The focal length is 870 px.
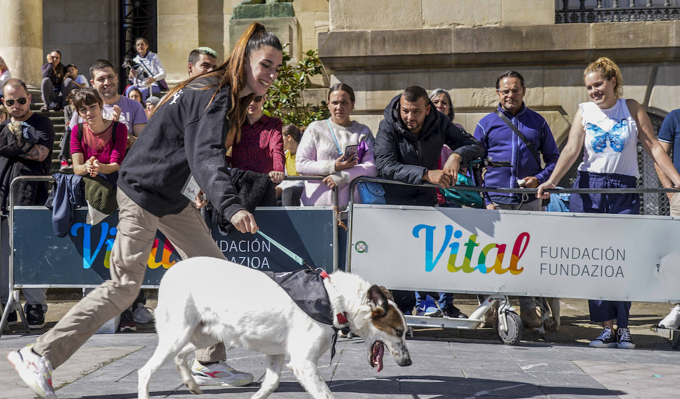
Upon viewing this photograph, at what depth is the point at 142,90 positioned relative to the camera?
52.2 ft

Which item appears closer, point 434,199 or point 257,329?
point 257,329

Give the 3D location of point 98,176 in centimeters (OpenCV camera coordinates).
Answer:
(-212, -21, 755)

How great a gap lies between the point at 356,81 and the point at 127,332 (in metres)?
5.20

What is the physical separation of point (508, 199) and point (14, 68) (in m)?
13.7

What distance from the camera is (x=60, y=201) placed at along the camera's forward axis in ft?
25.4

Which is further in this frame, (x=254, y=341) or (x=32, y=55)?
(x=32, y=55)

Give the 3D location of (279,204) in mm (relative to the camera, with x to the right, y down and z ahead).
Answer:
(-637, 56, 9118)

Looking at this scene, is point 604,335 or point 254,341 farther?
point 604,335

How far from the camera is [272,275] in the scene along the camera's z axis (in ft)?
15.1

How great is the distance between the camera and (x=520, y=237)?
24.6 feet

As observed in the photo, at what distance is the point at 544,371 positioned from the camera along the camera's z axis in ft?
20.2

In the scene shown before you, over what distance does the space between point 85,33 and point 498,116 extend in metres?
17.8

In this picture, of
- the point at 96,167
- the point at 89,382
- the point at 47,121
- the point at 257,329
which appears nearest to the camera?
the point at 257,329

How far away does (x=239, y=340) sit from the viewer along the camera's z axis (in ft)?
14.7

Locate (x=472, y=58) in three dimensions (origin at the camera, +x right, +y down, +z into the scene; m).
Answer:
(1.74, -1.85, 11.49)

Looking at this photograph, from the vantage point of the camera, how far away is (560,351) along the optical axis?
7.10 metres

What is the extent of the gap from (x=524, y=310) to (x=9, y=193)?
194 inches

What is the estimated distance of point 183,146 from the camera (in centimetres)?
477

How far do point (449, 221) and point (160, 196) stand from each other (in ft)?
10.8

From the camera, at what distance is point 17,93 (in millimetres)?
8585

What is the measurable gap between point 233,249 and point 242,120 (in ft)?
9.55

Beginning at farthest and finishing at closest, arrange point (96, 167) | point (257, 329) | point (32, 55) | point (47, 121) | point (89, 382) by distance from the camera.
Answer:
point (32, 55)
point (47, 121)
point (96, 167)
point (89, 382)
point (257, 329)
